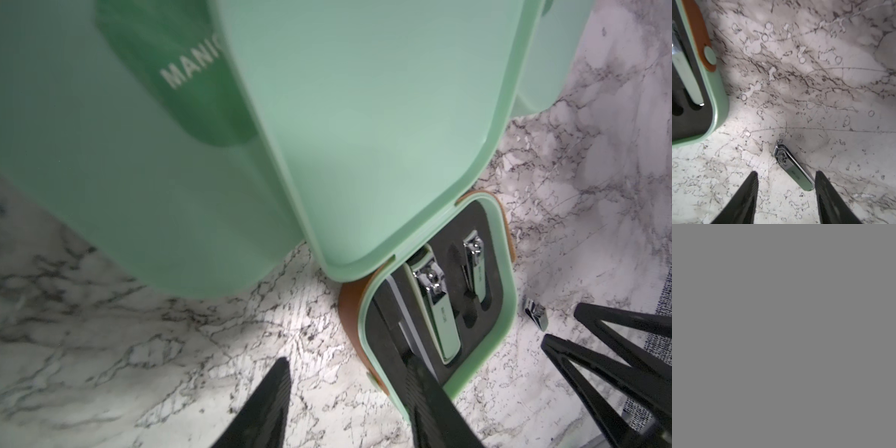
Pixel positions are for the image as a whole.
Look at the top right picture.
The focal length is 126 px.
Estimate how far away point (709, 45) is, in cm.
9.1
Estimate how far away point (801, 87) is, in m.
0.107
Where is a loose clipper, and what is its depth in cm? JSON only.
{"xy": [792, 166], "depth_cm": 11.1}
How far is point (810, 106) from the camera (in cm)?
11.0
